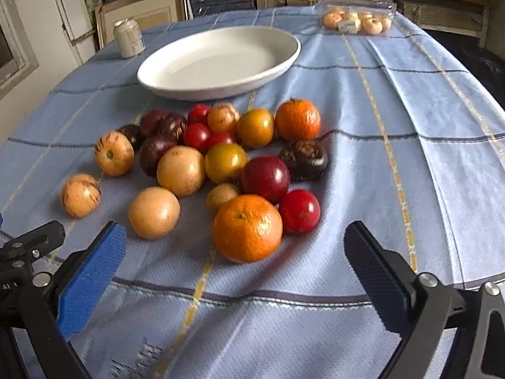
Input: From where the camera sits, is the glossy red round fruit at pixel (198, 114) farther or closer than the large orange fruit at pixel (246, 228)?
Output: farther
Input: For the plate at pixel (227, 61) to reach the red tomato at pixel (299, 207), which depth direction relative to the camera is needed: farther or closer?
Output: closer
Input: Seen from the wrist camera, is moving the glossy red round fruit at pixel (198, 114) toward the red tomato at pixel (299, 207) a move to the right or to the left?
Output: right
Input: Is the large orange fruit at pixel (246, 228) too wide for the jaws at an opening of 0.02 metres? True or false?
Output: True
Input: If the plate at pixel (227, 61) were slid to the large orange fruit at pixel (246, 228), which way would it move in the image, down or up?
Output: down
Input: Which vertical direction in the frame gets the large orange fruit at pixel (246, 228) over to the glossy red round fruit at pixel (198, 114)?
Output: up
